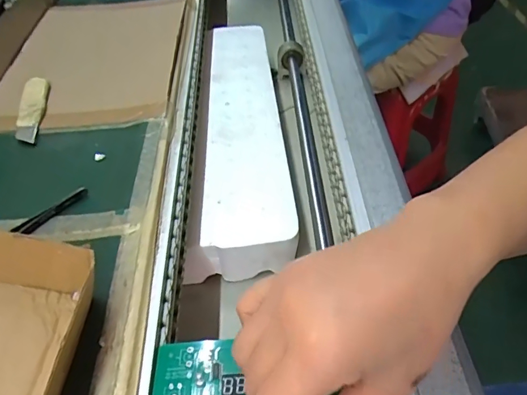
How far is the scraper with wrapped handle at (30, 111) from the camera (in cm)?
44.5
